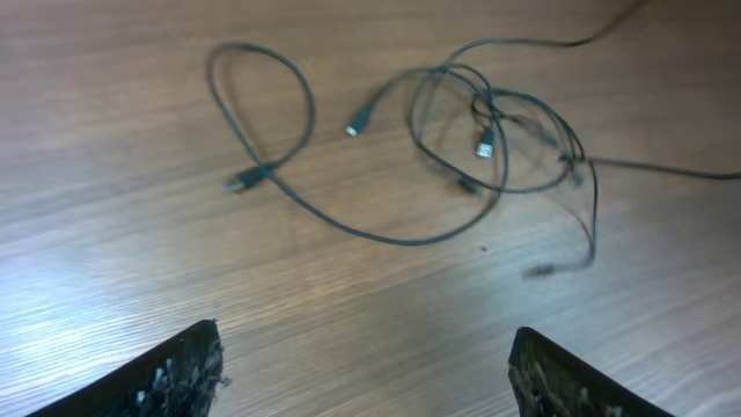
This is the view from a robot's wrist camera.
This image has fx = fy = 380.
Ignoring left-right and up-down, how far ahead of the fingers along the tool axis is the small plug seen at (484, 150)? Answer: 33.7 centimeters
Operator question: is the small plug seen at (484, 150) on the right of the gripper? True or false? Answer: True
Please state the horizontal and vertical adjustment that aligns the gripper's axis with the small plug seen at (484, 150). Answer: 12.7 centimeters to the right; 5.3 centimeters down
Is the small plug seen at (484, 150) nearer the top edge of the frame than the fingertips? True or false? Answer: True
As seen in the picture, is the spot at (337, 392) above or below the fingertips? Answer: Below
